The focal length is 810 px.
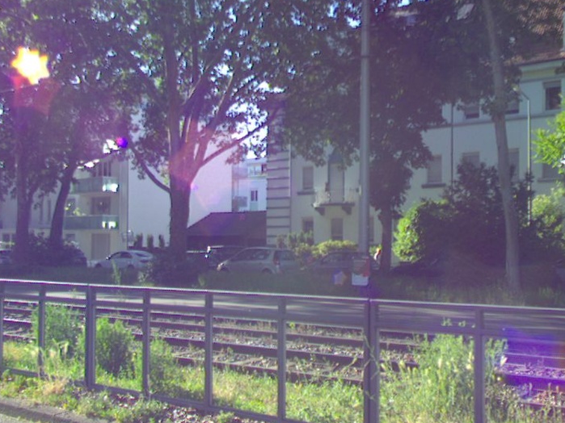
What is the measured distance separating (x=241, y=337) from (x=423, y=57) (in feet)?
69.1

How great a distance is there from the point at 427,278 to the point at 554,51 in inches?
871

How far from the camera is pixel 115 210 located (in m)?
63.6

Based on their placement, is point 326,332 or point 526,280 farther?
point 526,280

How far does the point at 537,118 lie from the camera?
42.1 m

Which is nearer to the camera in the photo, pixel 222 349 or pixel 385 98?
pixel 222 349

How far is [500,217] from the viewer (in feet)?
81.0

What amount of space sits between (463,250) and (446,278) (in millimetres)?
1026

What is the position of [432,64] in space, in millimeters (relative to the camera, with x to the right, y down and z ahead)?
(5591, -5338, 30279)

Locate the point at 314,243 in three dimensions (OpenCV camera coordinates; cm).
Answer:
(198, 190, 4962)

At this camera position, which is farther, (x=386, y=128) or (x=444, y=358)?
(x=386, y=128)

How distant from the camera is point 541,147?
38804mm

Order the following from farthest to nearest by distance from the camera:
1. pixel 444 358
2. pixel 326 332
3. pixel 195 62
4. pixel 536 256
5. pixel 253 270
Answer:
pixel 195 62 → pixel 253 270 → pixel 536 256 → pixel 326 332 → pixel 444 358

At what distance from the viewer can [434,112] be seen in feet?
101

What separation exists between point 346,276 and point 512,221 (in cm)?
818

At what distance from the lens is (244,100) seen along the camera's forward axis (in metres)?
37.8

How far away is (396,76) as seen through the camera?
3030 cm

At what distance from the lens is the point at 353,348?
11571 millimetres

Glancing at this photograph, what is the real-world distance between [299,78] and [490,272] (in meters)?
12.1

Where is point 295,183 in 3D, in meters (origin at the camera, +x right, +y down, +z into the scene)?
(0.83, -1.75, 52.11)

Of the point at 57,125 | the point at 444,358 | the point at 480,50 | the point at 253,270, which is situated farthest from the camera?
the point at 57,125

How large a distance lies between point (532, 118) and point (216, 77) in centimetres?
1680

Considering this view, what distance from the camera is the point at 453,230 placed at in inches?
962
